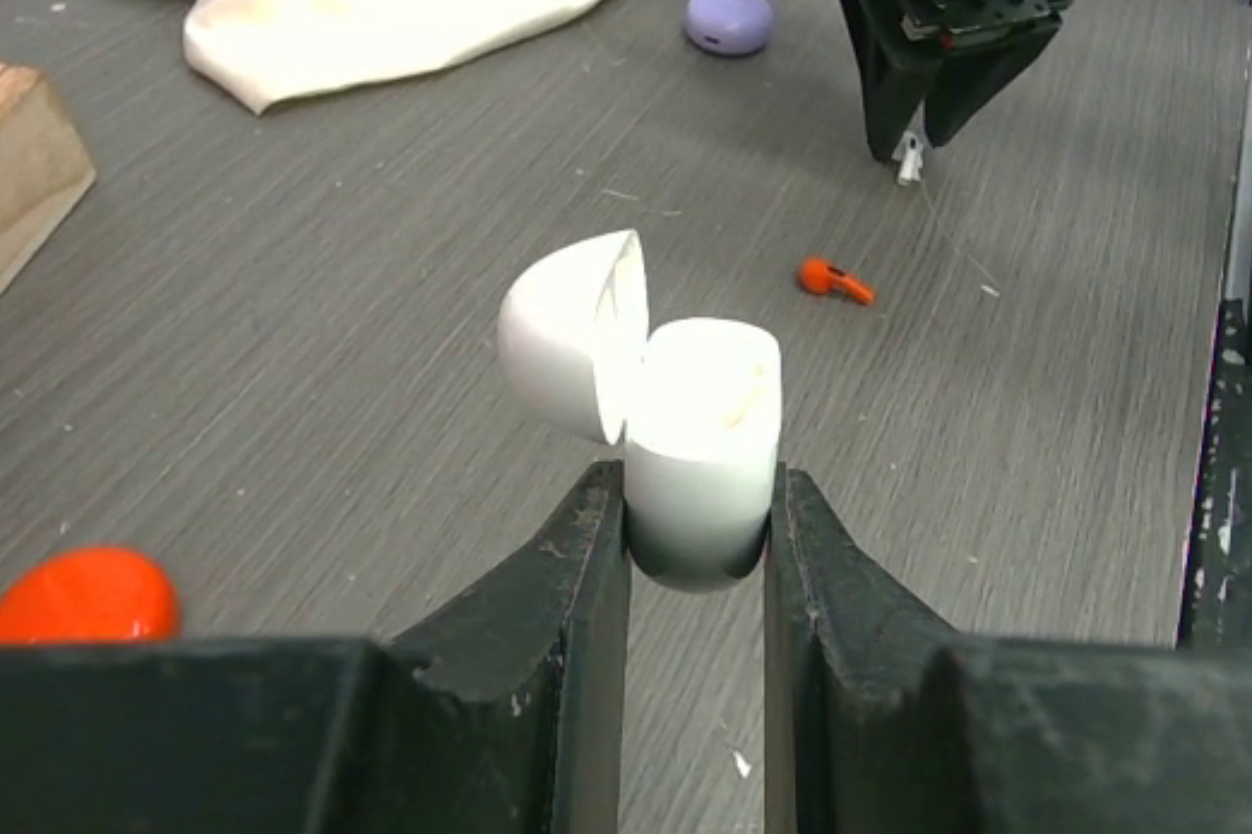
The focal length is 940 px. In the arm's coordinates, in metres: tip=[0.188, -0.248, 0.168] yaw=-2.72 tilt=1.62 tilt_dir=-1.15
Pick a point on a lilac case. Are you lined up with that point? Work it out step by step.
Lilac case: at (726, 15)
Spot straight below the gripper: (687, 484)
Gap right in the image ~ 0.020 m
Gap up in the image ~ 0.397 m
Image right, in the arm's axes = (cos(yaw), sin(yaw)) = (cos(-2.72), sin(-2.72)) = (-0.912, -0.409)
Image up, in the arm's axes = (-sin(yaw), cos(yaw)) = (0.409, -0.912)
Move = gap right * image right + gap up * image up = 0.020 * (-0.912, -0.409) + 0.397 * (0.409, -0.912) = (0.144, -0.370) m
Goal = tip + move = (0.188, -0.248) + (0.144, -0.370) = (0.332, -0.618) m
Length of the move = sqrt(0.144**2 + (-0.370)**2) = 0.397 m
Lined up (within 0.02 m)? 0.397 >= 0.02, so no
